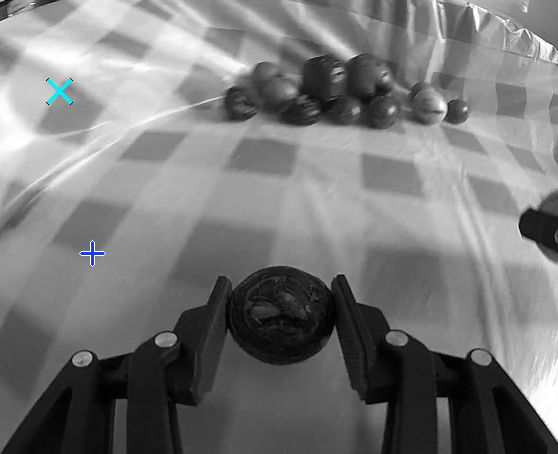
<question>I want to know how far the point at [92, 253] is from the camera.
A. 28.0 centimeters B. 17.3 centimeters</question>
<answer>B.</answer>
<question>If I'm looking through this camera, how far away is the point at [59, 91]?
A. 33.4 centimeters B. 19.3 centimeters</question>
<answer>B.</answer>
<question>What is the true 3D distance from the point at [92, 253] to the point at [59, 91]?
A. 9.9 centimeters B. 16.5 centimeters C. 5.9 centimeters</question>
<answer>B.</answer>
